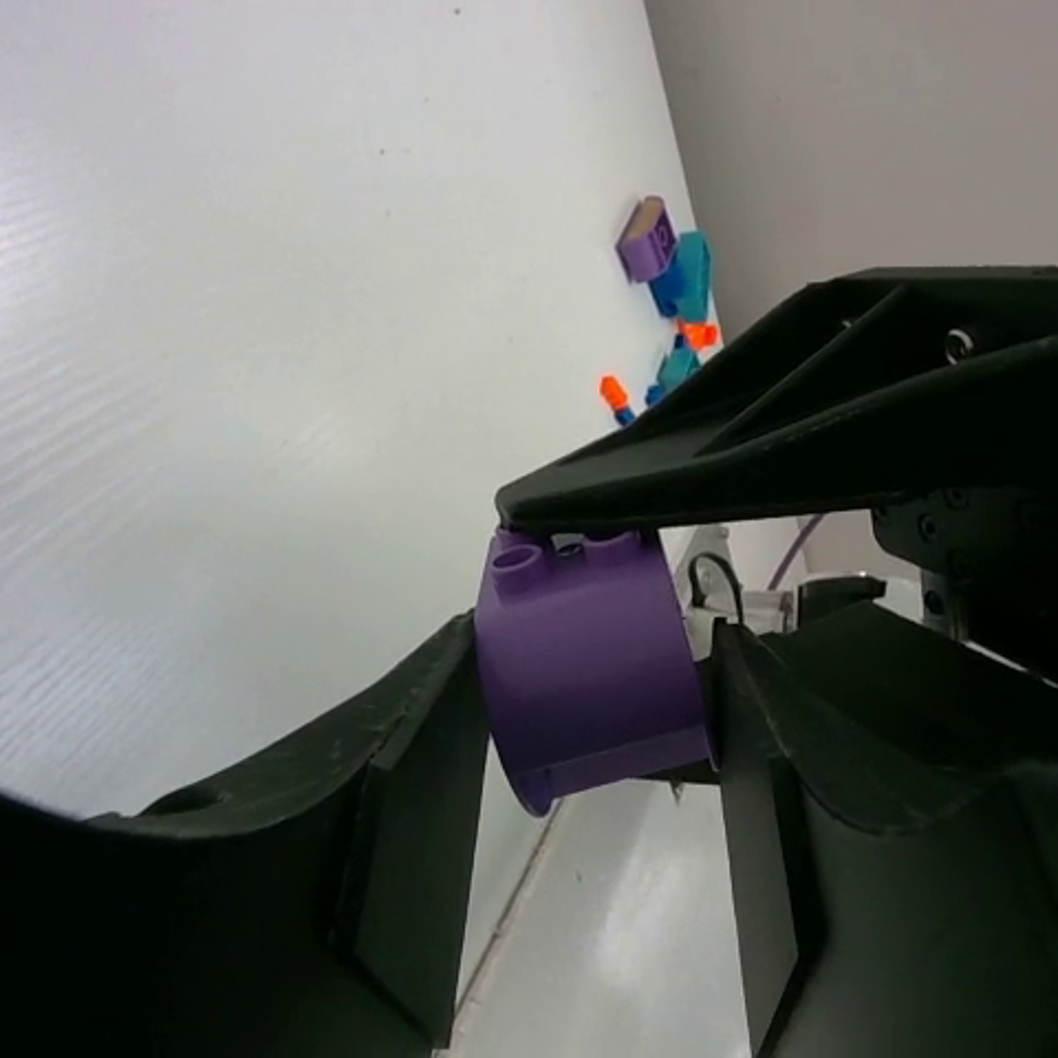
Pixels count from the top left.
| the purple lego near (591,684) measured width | 0.03 meters |
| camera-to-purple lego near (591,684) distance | 0.13 meters |
